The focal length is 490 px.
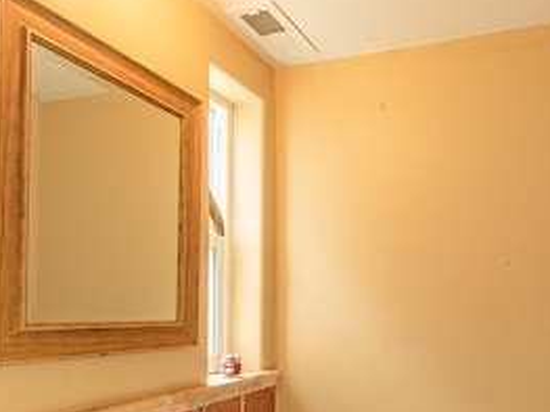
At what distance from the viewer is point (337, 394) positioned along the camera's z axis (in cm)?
149

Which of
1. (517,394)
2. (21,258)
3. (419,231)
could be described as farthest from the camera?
(419,231)

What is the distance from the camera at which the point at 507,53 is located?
4.70ft

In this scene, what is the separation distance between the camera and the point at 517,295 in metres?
1.29

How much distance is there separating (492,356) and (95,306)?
3.43 feet

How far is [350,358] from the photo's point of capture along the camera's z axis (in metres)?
1.49

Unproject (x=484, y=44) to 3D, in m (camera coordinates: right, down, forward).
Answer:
(0.64, -0.47, 1.47)

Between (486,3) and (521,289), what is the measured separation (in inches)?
31.0

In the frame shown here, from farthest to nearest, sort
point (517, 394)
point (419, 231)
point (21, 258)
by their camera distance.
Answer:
point (419, 231) → point (517, 394) → point (21, 258)

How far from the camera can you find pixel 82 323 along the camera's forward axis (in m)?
1.07

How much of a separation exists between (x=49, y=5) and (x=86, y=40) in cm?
8

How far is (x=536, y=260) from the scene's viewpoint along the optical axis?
1.28 metres

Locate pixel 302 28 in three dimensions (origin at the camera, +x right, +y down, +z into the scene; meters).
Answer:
(0.10, -0.50, 1.55)

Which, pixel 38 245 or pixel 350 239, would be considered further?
pixel 350 239

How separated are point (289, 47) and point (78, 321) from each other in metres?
1.05

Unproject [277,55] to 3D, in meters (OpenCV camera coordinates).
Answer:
(0.03, -0.47, 1.73)

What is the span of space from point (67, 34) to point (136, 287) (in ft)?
1.77

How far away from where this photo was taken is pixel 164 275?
128cm

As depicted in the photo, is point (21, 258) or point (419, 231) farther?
point (419, 231)

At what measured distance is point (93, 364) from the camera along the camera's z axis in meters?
1.09

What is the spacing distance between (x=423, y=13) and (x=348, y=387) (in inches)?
44.5

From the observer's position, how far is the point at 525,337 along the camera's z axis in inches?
49.3

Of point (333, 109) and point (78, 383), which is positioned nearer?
point (78, 383)
